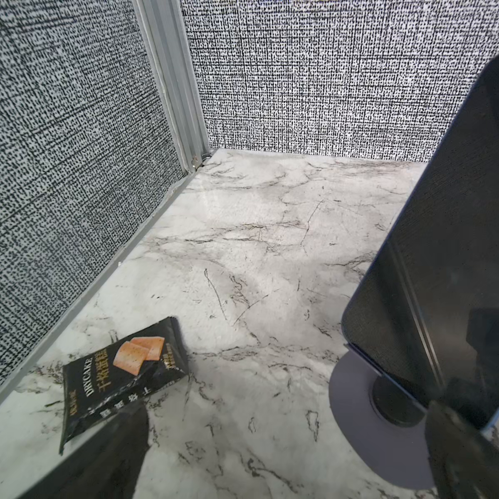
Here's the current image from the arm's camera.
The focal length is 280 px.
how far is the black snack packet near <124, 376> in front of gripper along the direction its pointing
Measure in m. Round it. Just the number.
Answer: 0.06
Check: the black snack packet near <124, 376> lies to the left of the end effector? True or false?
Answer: true
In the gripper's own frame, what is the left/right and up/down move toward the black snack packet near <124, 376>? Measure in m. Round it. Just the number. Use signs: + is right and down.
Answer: (-0.10, 0.05)
